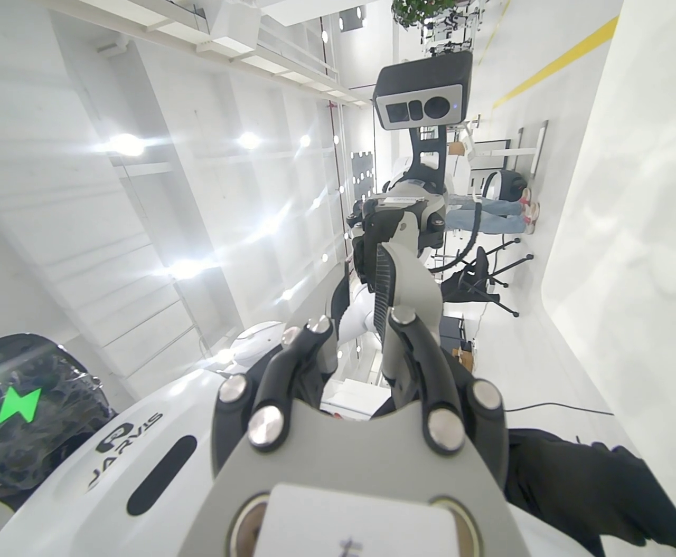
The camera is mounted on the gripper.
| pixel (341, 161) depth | 711 cm |
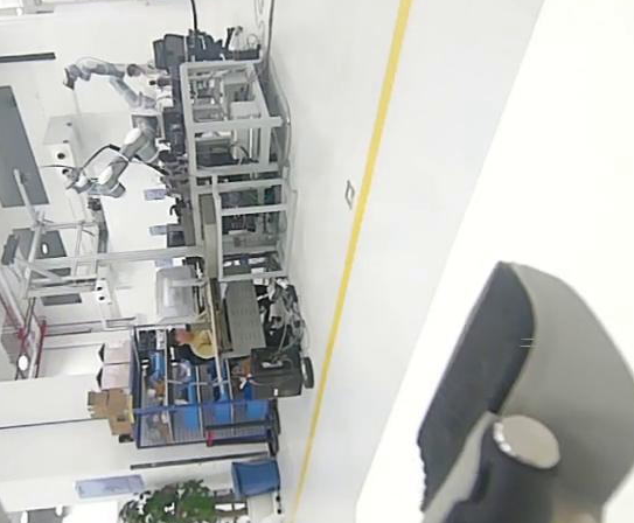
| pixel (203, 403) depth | 528 cm |
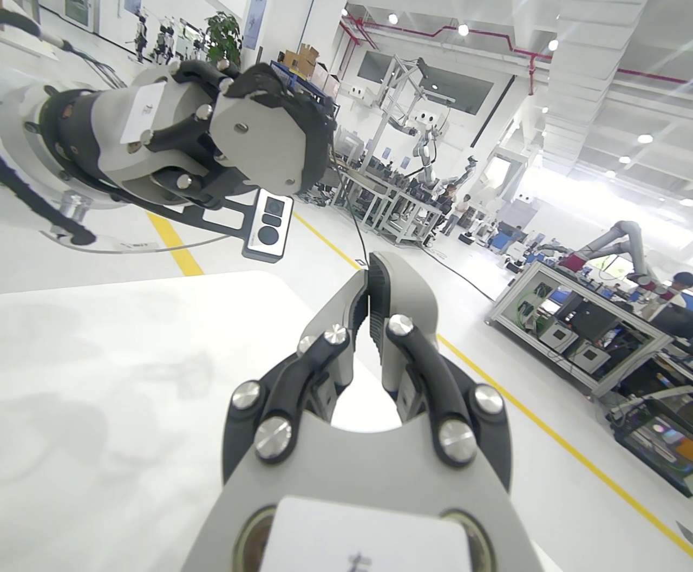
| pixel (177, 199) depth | 15 cm |
